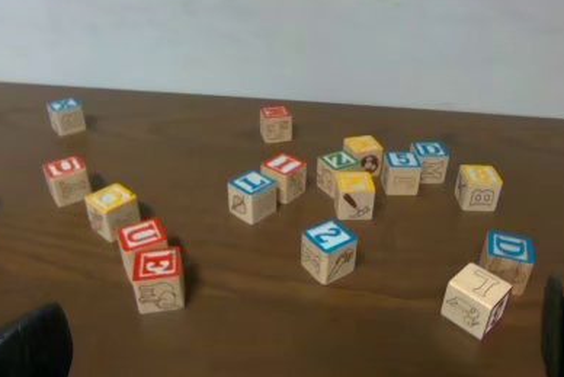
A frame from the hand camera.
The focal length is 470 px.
**Question:** What's the minimum gripper opening that fits around the ball block seen at (478, 182)? Tell me briefly.
**Answer:** The ball block seen at (478, 182): about 38 mm.

**Question:** I'd like to know the width of the blue-faced cube seen at (253, 188). Tell me briefly.
**Answer:** The blue-faced cube seen at (253, 188): about 40 mm.

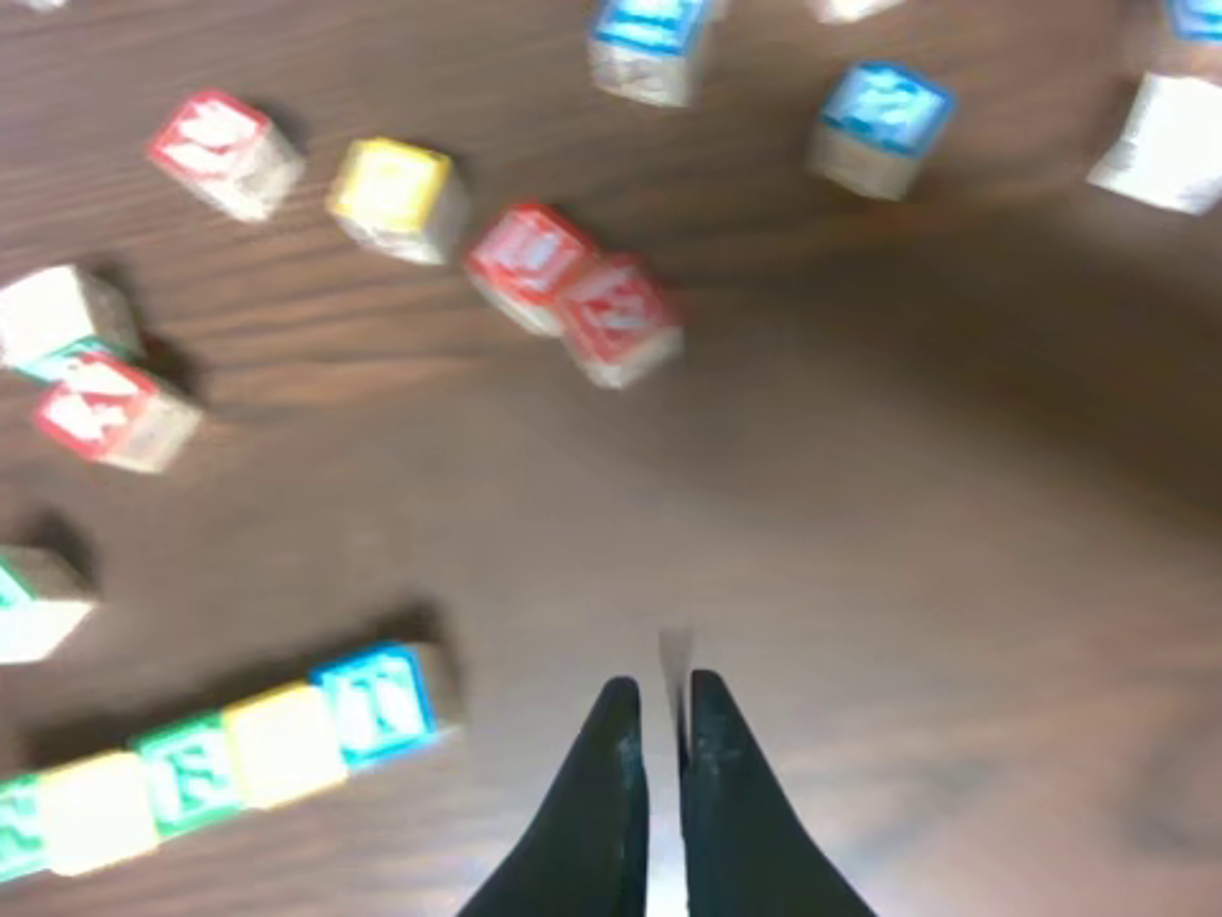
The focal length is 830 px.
**Question:** What's the minimum gripper opening that fits around the yellow end block seen at (281, 724)? Tell me briefly.
**Answer:** The yellow end block seen at (281, 724): about 31 mm.

